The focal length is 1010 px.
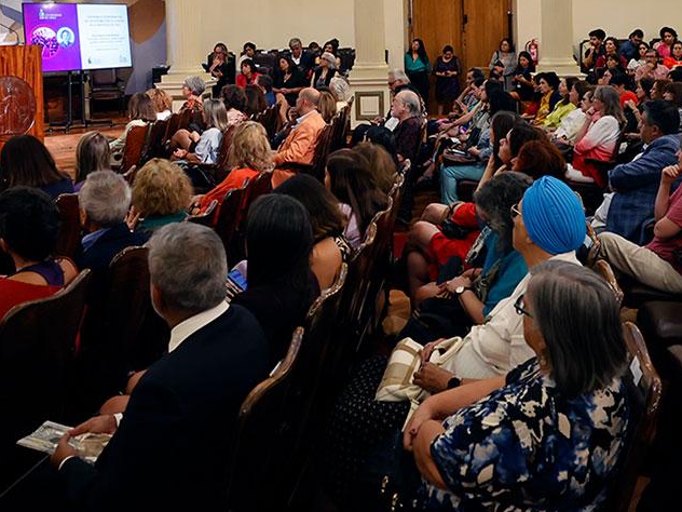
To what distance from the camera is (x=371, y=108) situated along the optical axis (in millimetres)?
13867

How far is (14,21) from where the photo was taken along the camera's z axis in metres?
15.1

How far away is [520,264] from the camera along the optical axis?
3.07 m

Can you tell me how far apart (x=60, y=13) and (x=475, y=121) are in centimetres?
825

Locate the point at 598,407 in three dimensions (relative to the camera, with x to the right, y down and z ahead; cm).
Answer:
(49, 28, 189)

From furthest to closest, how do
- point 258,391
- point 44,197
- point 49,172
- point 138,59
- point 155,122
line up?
point 138,59 > point 155,122 > point 49,172 > point 44,197 > point 258,391

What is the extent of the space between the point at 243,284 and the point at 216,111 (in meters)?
3.94

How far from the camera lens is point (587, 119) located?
25.0ft

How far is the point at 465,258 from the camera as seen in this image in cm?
403

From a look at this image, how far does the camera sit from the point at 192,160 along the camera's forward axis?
7010 millimetres

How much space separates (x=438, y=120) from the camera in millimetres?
11423

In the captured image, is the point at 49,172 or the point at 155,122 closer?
the point at 49,172

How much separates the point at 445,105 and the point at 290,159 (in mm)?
9770

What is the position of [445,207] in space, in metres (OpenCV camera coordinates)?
(0.57, -0.26, 5.49)

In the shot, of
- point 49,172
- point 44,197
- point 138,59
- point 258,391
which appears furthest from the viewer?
point 138,59

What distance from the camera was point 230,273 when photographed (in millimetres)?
3727

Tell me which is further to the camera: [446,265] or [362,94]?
[362,94]

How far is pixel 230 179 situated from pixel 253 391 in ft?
10.3

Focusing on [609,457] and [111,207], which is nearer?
[609,457]

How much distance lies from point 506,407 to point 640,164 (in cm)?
360

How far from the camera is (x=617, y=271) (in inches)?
155

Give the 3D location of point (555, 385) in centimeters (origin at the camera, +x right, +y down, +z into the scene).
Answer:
(41, 24, 191)

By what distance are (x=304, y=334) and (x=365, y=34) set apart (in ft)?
39.2
